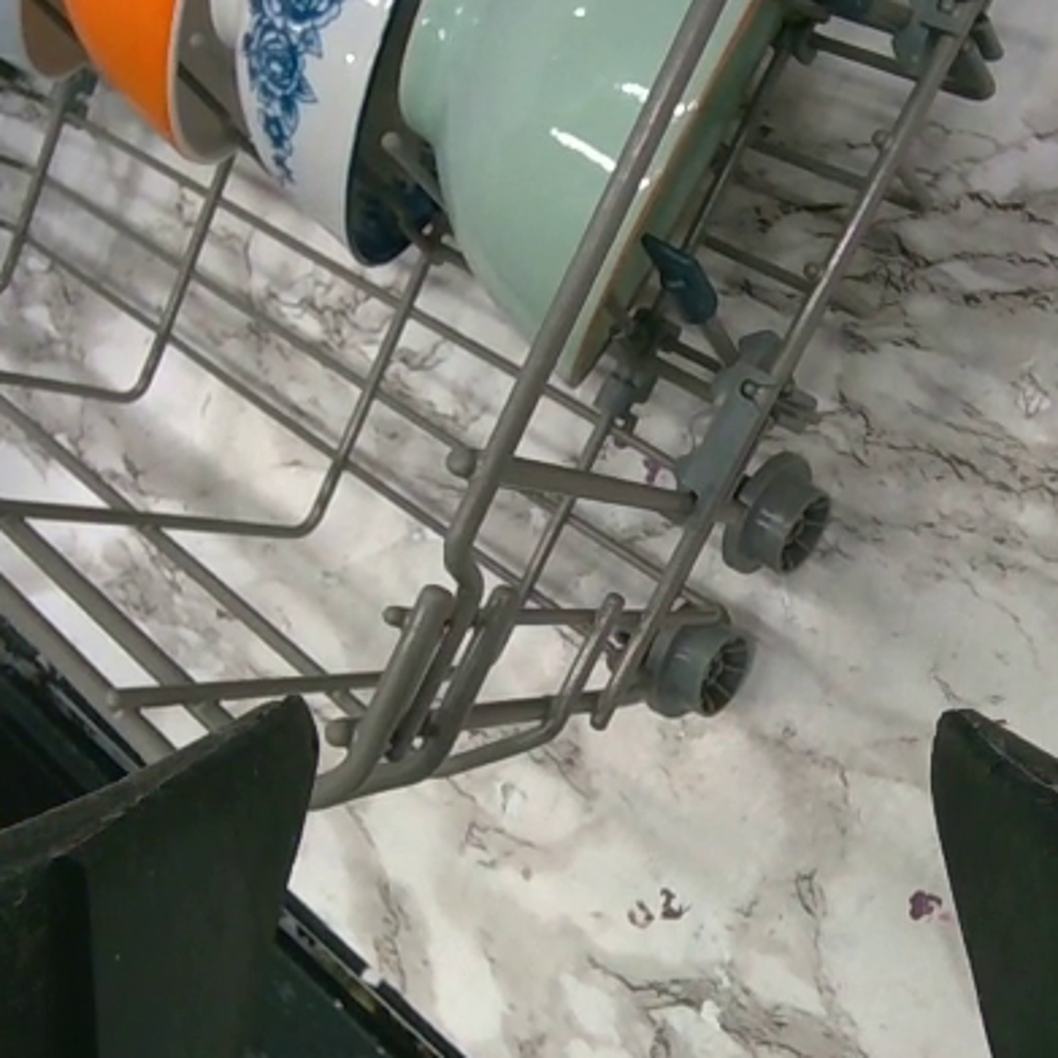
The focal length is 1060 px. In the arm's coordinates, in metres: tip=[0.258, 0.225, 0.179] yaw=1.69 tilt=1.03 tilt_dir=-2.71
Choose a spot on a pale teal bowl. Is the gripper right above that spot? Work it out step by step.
Pale teal bowl: pixel (545, 36)
Spot straight below the gripper: (922, 708)
Error right in the picture ≈ -0.030 m
Error up in the picture ≈ 0.129 m
Picture right, in the arm's axes = (cos(yaw), sin(yaw)) = (cos(1.69), sin(1.69)) = (-0.119, 0.993)
Picture up, in the arm's axes = (-sin(yaw), cos(yaw)) = (-0.993, -0.119)
Move = error right × picture right + error up × picture up = -0.030 × (-0.119, 0.993) + 0.129 × (-0.993, -0.119) = (-0.125, -0.045) m
Target = tip + move = (0.258, 0.225) + (-0.125, -0.045) = (0.133, 0.180) m
Length of the move = √((-0.125)² + (-0.045)²) = 0.133 m
Lined up (within 0.02 m)? 0.133 ≥ 0.02, so no
